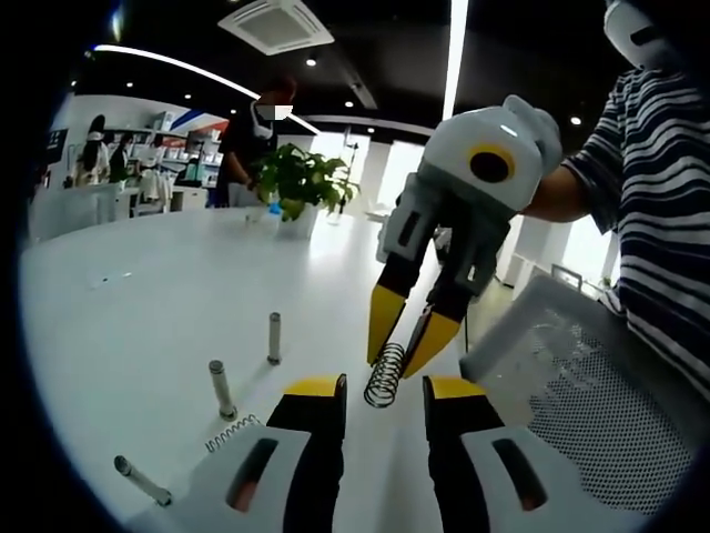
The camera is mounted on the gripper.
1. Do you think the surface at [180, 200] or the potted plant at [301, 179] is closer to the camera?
The potted plant at [301, 179]
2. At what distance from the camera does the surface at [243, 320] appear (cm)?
27.1 centimetres
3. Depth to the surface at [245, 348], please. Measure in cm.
22.5 centimetres
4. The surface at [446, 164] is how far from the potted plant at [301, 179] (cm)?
65.6 centimetres
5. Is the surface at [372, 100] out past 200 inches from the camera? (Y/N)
N
